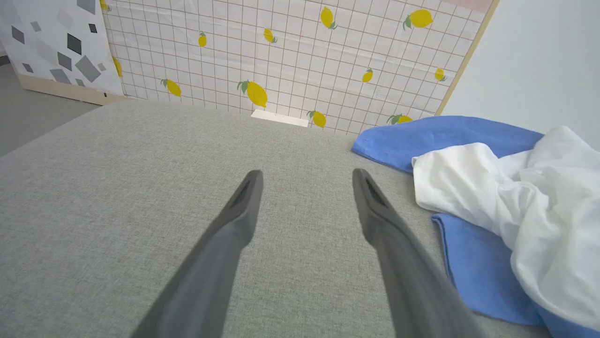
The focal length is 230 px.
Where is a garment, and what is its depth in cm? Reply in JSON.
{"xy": [492, 188], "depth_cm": 24.3}
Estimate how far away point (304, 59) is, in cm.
81.1
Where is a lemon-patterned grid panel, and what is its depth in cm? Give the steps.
Position in the image: (290, 61)
Opposite edges: (122, 67), (465, 67)
Span in the image = 465 − 122 = 343 px
Real span ≈ 127.8 cm
Depth = focal length × real span ÷ span in the image = 230 × 127.8 ÷ 343 = 85.7 cm
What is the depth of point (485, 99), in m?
0.983
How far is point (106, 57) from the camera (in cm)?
88.4
